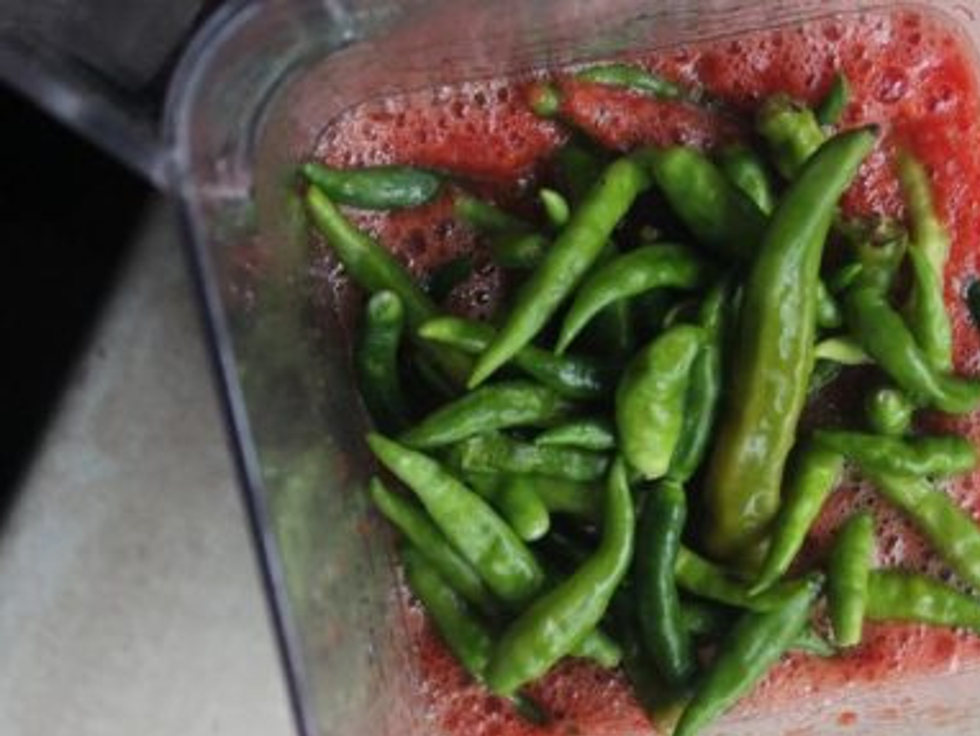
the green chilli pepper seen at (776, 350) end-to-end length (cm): 8
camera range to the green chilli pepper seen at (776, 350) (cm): 48
